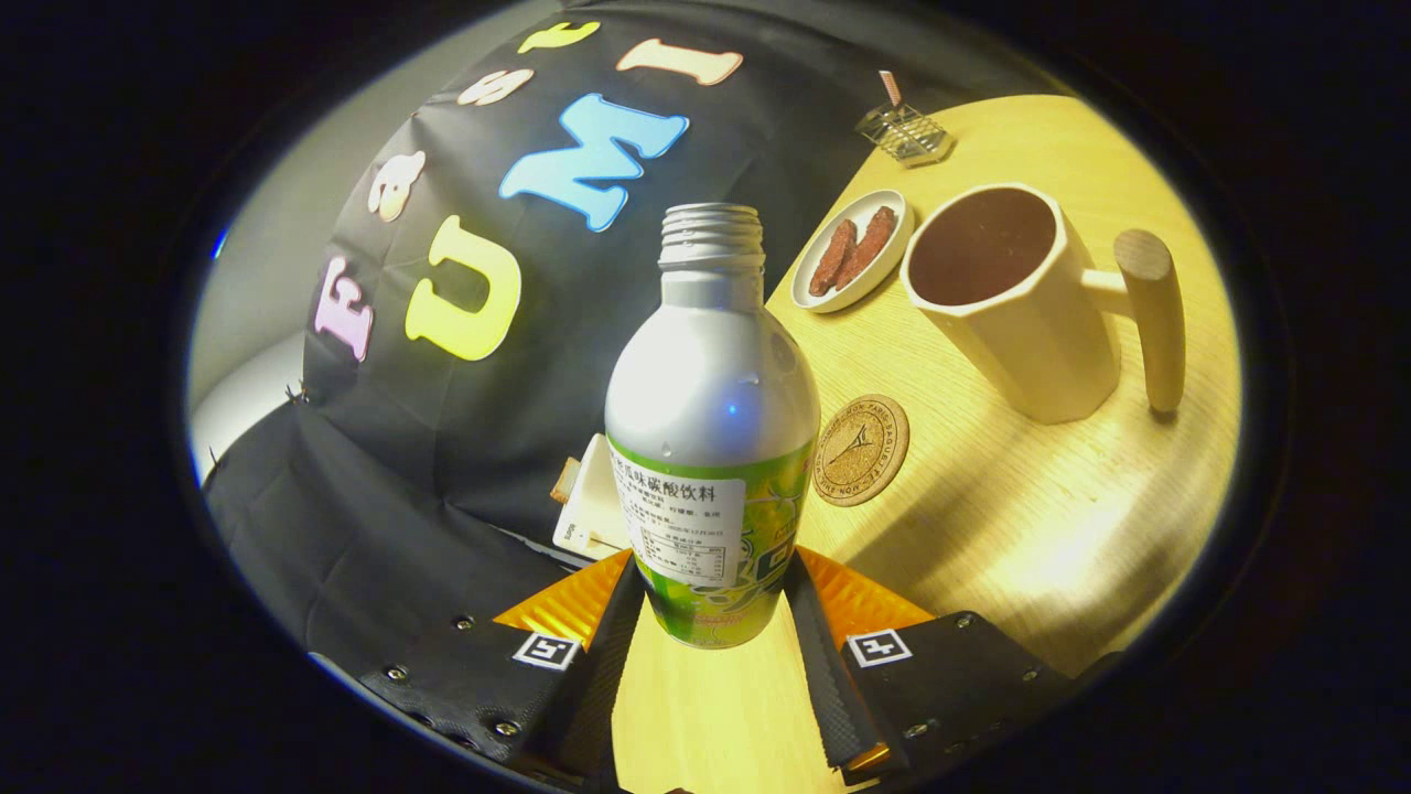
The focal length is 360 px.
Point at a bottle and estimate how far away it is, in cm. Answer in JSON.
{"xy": [711, 419], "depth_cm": 7.7}
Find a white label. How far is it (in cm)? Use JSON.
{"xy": [677, 529], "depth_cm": 9.1}
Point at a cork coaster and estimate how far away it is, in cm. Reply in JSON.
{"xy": [861, 450], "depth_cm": 26.4}
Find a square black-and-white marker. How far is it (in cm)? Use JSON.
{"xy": [548, 650], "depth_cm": 6.2}
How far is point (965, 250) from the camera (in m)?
0.129
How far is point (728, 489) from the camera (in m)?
0.083
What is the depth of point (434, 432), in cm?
66.5
